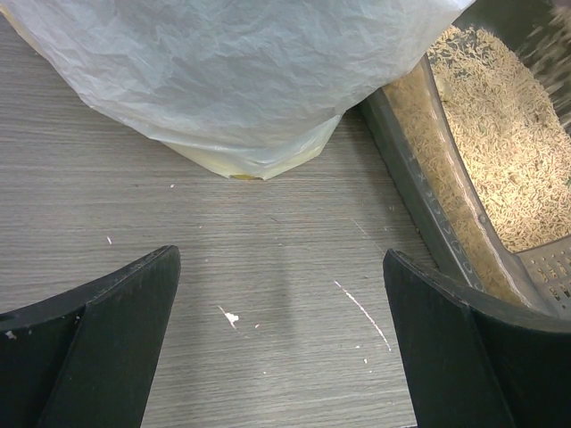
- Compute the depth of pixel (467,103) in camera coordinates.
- approximately 36.7 centimetres
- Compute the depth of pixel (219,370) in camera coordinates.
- approximately 27.6 centimetres
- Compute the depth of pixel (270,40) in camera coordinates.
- approximately 15.5 centimetres
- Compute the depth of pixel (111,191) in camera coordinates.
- approximately 29.6 centimetres
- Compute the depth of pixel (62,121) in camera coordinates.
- approximately 30.3 centimetres
